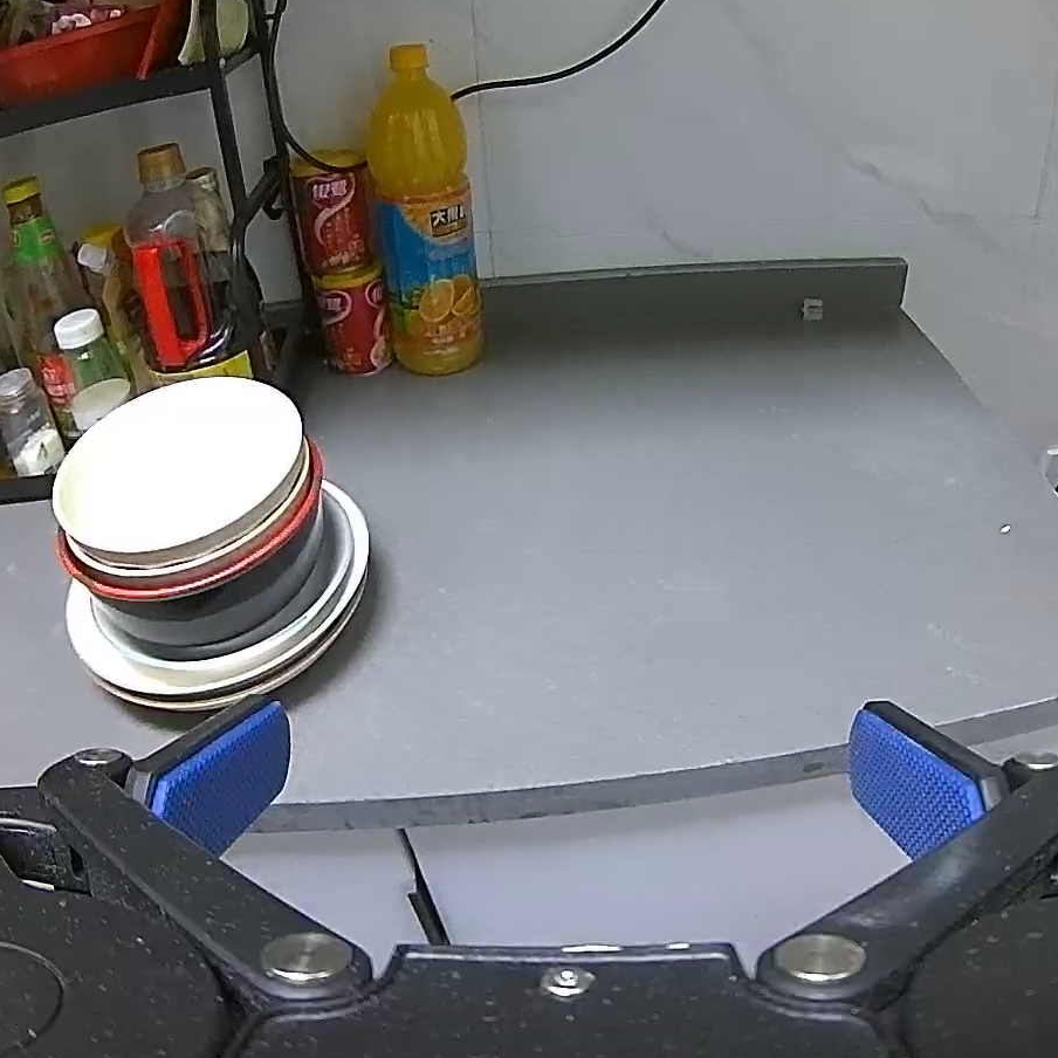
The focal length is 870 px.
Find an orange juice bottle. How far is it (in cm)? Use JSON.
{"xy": [414, 131], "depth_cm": 62.8}
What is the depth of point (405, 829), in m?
0.47
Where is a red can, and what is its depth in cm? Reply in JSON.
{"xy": [356, 343], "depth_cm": 74.9}
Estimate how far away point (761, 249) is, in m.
0.81
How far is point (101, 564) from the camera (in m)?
0.41
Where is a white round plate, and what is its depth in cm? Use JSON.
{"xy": [187, 465], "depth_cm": 45.7}
